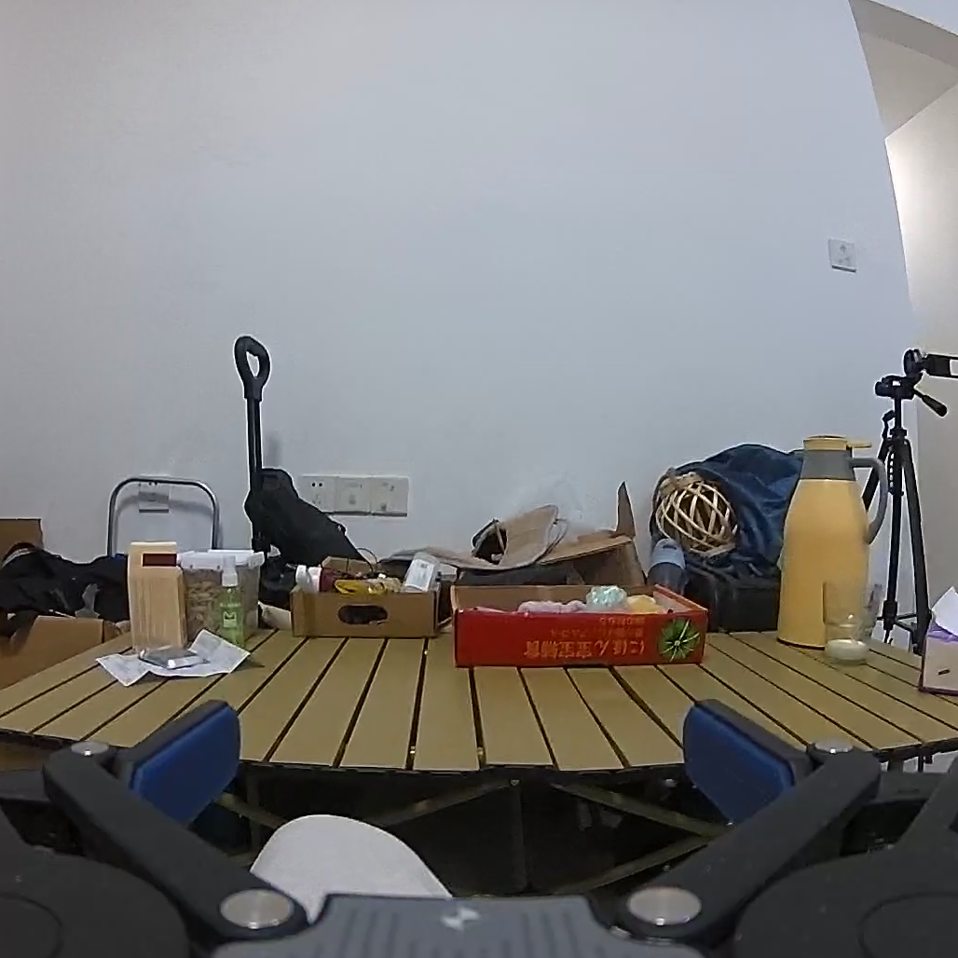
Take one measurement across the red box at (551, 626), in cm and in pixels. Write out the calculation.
Physical size ~ 32.5 cm
Edge pixels: (454, 626), (706, 626)
Size in pixels = 706 - 454 = 252 px
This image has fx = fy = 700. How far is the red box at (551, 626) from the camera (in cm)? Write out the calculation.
Distance = focal length * physical size / size in pixels = 700 * 32.5 / 252 = 90.3 cm
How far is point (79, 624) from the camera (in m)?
0.99
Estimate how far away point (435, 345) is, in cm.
159.9
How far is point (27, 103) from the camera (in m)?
1.50
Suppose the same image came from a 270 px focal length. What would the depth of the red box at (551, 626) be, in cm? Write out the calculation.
Distance = focal length * physical size / size in pixels = 270 * 32.5 / 252 = 34.8 cm
